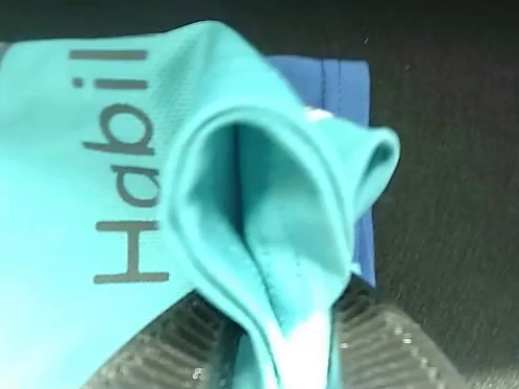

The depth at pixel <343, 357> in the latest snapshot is 0.092 metres.
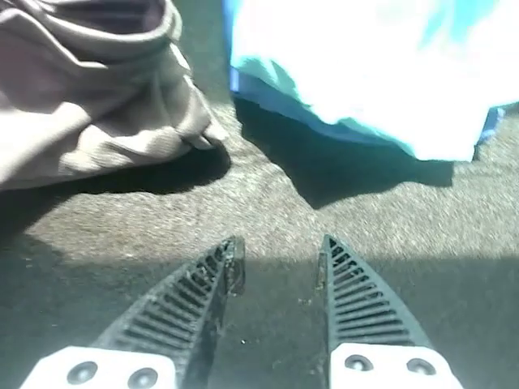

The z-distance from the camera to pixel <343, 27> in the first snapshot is 0.211 metres.
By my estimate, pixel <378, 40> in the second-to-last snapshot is 0.215 metres from the camera.
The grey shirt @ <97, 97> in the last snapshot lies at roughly 0.174 metres from the camera.
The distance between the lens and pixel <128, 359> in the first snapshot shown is 0.093 metres.
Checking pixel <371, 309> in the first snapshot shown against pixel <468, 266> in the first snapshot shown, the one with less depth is pixel <371, 309> in the first snapshot shown.
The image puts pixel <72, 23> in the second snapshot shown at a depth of 0.142 metres.
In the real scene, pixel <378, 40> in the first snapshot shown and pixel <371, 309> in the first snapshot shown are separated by 0.148 metres, point to point.
